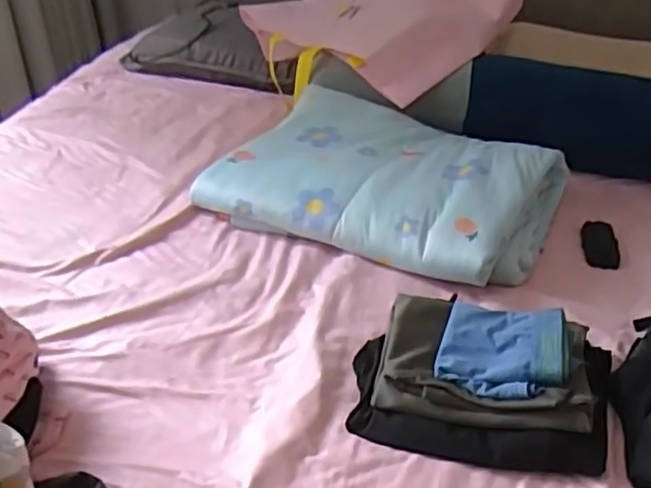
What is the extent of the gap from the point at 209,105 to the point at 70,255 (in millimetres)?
599

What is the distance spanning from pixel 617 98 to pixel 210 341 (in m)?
0.833

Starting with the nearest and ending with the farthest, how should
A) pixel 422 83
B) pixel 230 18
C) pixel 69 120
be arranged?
pixel 422 83, pixel 69 120, pixel 230 18

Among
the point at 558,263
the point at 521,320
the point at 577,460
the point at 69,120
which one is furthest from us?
the point at 69,120

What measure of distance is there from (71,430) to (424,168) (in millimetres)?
619

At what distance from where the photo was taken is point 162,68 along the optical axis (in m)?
1.606

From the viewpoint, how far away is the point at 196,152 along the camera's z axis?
1.310m

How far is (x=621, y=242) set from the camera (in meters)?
1.052

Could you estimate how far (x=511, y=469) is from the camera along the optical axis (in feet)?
2.232

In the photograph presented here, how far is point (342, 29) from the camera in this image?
1339 mm

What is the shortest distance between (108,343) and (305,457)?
0.305m

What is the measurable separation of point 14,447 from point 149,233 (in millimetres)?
490

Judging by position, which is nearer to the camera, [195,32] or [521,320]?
[521,320]

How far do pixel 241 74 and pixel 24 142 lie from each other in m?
0.489

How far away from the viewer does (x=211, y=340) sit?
2.749ft

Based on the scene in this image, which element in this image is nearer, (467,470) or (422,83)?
(467,470)

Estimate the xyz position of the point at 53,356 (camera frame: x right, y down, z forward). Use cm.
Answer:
(-31.9, 13.5, 81.7)

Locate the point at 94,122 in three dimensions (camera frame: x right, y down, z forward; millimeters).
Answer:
(-454, -238, 1408)

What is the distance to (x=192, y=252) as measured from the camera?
1032mm

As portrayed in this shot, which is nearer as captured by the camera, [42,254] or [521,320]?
[521,320]

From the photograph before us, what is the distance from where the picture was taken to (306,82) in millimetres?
1318

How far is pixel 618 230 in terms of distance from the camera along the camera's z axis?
1.081 metres

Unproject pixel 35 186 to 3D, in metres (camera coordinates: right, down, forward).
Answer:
(-0.487, -0.094, 1.198)
